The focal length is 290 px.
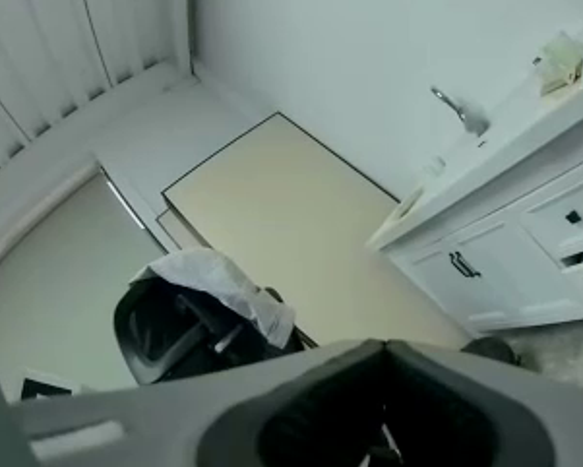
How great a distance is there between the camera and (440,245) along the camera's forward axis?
87.7 cm

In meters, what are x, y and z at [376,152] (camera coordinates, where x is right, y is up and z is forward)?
(0.434, 0.428, 1.446)

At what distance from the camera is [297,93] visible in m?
1.624

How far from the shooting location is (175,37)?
6.488ft

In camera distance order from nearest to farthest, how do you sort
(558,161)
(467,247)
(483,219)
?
(558,161) → (483,219) → (467,247)

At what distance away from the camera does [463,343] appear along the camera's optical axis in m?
1.219

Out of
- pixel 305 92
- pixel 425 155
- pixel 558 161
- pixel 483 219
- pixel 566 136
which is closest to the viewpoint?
pixel 566 136

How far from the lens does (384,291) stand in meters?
1.373

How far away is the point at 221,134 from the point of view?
2.188 m

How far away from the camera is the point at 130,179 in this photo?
6.837 feet

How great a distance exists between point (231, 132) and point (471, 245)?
6.278ft

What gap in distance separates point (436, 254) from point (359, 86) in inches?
33.78

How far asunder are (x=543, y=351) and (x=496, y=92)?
1018mm

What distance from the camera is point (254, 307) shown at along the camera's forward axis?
60.4 centimetres

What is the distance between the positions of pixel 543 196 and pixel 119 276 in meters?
2.358

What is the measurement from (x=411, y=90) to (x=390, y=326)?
107.7 cm

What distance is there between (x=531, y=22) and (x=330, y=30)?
0.867 metres

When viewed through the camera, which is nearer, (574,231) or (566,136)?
(566,136)

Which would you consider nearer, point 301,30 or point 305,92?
point 301,30

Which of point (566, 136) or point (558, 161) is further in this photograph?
point (558, 161)

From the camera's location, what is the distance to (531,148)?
1.341 feet

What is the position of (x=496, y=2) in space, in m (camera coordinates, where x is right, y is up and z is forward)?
(0.574, 0.704, 0.564)

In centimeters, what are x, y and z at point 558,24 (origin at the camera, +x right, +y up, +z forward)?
(71.8, 59.8, 46.2)
